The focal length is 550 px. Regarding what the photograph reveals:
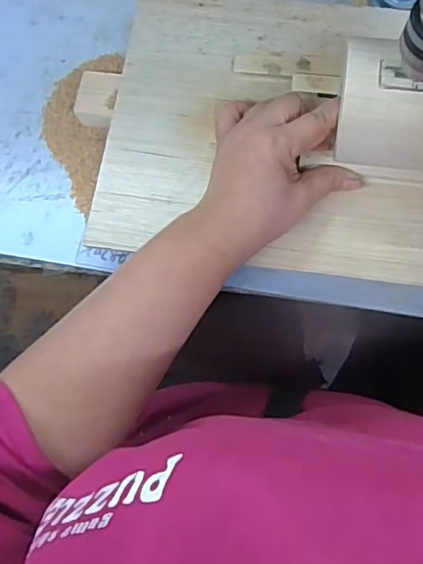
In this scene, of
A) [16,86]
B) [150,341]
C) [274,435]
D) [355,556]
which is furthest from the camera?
[16,86]

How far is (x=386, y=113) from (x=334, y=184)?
0.070 metres

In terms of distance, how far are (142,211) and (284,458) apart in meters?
0.206

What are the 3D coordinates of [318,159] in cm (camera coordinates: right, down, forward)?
(7.4, -8.5, 36.1)

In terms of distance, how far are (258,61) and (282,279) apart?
16.2 cm

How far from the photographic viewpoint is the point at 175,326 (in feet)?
1.055

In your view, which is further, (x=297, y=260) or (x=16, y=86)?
(x=16, y=86)

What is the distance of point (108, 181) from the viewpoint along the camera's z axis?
0.389 meters

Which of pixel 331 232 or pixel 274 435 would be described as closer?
pixel 274 435

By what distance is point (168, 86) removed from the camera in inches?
15.57

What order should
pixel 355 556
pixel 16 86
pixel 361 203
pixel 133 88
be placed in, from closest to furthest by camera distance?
pixel 355 556, pixel 361 203, pixel 133 88, pixel 16 86

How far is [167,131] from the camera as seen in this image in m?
0.390

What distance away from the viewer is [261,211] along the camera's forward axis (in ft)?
1.052

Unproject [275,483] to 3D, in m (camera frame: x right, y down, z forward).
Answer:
(0.026, 0.073, 0.223)

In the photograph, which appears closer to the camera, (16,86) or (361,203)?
(361,203)

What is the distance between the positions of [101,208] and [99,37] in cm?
16.6

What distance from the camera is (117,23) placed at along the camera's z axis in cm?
44.8

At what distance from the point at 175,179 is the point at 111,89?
0.089 m

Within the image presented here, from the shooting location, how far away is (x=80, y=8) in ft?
1.475

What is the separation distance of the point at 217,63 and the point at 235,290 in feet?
0.556

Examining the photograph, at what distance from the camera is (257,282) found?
401mm

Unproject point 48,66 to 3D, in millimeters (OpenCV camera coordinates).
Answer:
(-132, -179, 443)

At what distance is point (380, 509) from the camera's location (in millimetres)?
212
